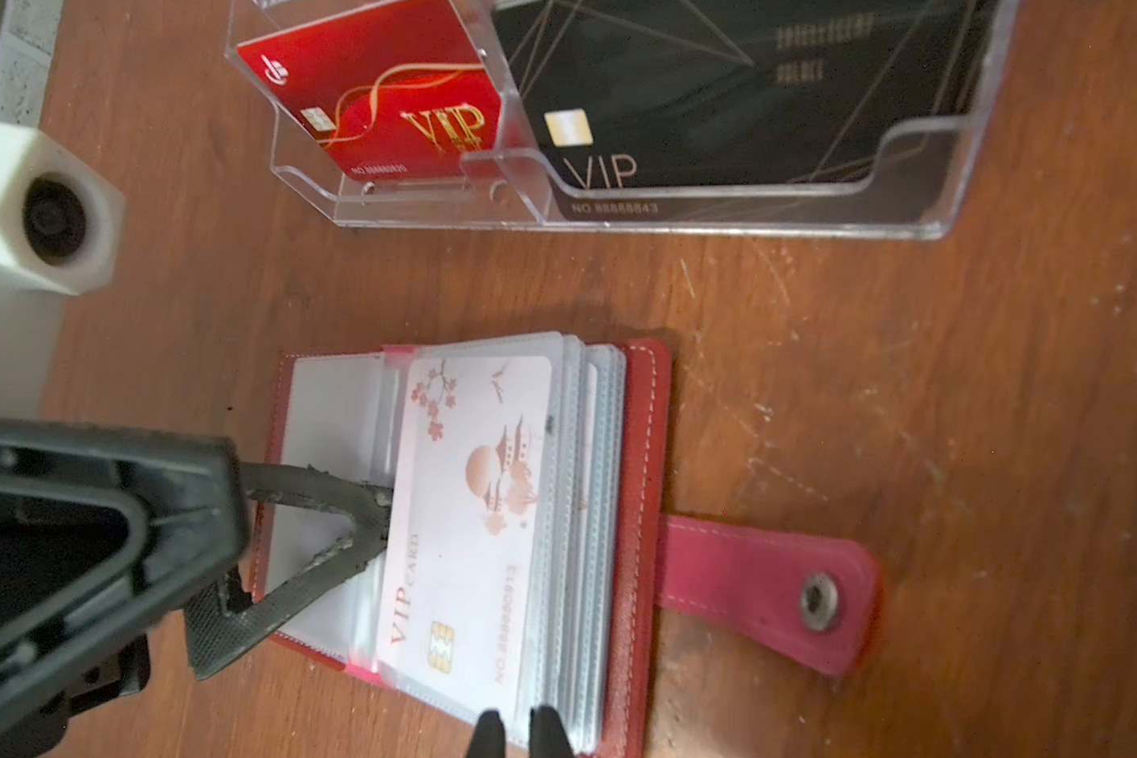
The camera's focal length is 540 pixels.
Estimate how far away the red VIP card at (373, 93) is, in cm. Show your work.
Real size ≈ 5.7 cm
Edges: (349, 10), (400, 181)
Size in the image = sqrt((400 - 349)^2 + (181 - 10)^2) = 178 px
Depth = focal length * real size / size in the image = 540 * 5.7 / 178 = 17.3 cm
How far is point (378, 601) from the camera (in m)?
0.17
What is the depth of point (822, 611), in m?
0.11
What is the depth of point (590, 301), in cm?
15.6
